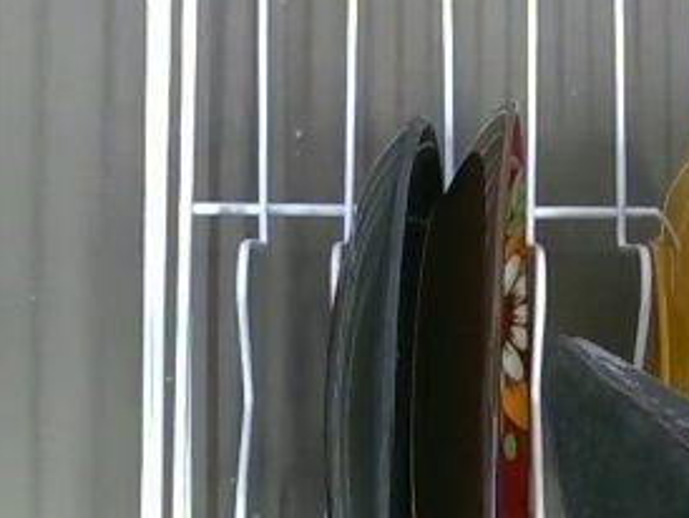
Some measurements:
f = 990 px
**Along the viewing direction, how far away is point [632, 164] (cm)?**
~35.6 centimetres

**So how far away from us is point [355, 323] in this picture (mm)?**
~212 millimetres

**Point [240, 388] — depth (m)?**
~0.324 metres

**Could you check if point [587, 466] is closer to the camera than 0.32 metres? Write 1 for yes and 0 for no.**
1

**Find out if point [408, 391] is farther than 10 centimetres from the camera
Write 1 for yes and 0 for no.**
1

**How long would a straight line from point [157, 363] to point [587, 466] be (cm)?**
~20.7 centimetres

